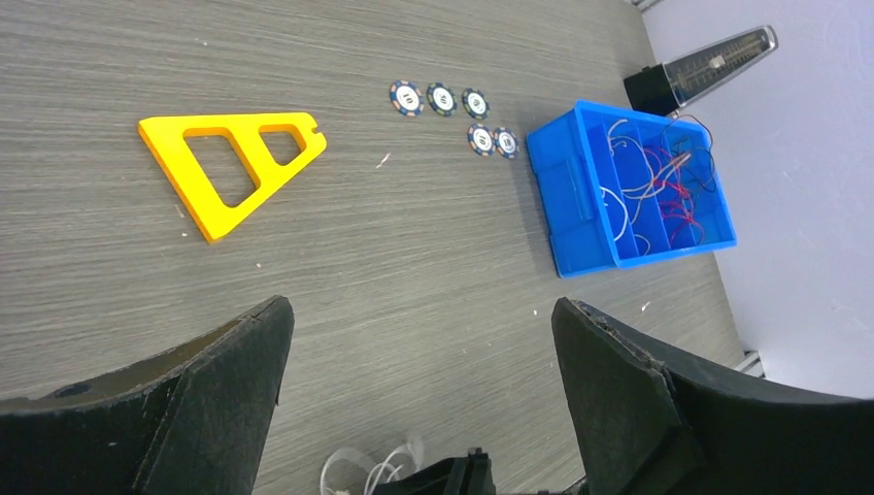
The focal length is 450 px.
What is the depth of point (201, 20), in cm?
36.3
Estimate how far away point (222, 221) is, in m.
0.323
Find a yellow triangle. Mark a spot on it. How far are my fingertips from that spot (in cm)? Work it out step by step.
Where the fingertips would meet: at (427, 303), depth: about 14.9 cm
Yellow triangle: at (165, 131), depth: about 31.4 cm
Ahead = object depth - fingertip depth = 31.4 - 14.9 = 16.5 cm
Right of the fingertips: about -19.0 cm
Down from the fingertips: about -10.2 cm
Distance = sqrt(ahead^2 + right^2 + down^2) = sqrt(16.5^2 + (-19.0)^2 + (-10.2)^2) = 27.2 cm
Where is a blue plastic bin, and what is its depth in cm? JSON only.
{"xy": [583, 174], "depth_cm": 50.8}
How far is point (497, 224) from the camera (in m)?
0.509
